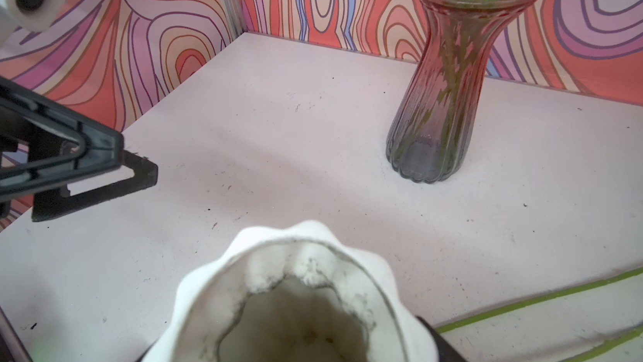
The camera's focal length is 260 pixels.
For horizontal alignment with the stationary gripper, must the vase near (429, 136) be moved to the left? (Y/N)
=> Y
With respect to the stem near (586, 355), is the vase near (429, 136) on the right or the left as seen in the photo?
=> Left
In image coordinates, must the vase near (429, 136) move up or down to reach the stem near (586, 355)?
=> Down
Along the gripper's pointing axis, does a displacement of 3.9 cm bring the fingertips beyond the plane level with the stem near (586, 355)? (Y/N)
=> N
